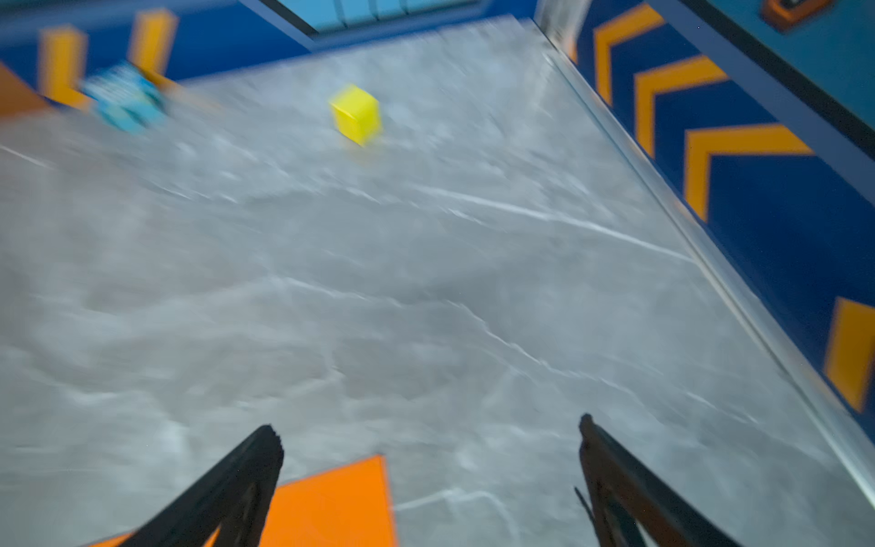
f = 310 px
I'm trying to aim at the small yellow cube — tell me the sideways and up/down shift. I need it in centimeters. Left: 6.8 centimeters, up: 8.6 centimeters
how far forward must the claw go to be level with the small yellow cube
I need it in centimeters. 23.8 centimeters
